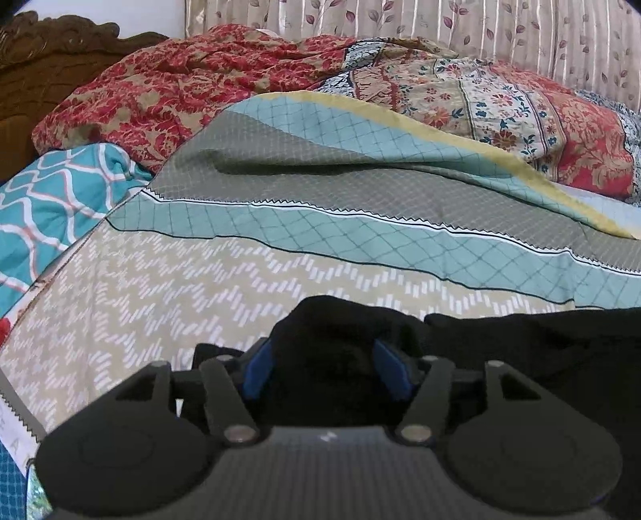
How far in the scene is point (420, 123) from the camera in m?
0.378

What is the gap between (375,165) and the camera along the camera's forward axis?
0.390 meters

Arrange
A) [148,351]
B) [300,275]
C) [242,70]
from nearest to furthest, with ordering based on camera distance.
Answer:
[148,351] < [300,275] < [242,70]

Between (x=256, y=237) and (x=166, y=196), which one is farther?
(x=166, y=196)

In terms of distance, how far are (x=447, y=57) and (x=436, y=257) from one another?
63.4 centimetres

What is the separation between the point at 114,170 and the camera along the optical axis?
400 mm

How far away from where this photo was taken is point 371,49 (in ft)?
1.774

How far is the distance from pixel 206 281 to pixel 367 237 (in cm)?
15.2

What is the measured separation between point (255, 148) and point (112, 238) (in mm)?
250

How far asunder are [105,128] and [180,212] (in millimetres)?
341

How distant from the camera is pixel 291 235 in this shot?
28.9 cm

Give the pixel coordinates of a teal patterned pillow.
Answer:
(48, 208)

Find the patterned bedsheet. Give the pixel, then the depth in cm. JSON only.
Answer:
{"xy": [200, 280], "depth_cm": 23.7}

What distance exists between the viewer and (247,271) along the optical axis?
9.58 inches

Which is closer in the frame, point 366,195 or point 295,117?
point 366,195

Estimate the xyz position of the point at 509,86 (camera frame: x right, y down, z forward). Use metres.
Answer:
(0.325, -0.329, 0.375)

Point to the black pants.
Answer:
[521,340]

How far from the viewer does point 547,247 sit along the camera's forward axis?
0.259m

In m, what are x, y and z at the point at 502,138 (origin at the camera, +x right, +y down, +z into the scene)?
(0.262, -0.199, 0.353)

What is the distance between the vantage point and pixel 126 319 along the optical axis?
207mm
